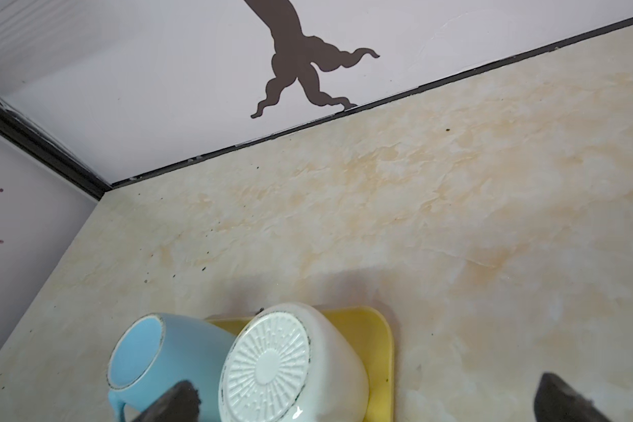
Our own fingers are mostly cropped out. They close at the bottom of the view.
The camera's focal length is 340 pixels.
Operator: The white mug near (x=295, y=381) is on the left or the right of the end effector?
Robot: Left.
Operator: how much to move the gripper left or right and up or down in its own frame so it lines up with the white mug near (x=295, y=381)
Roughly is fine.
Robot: Left by 43 mm / down by 111 mm.
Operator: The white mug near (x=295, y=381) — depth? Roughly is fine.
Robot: Roughly 222 mm.
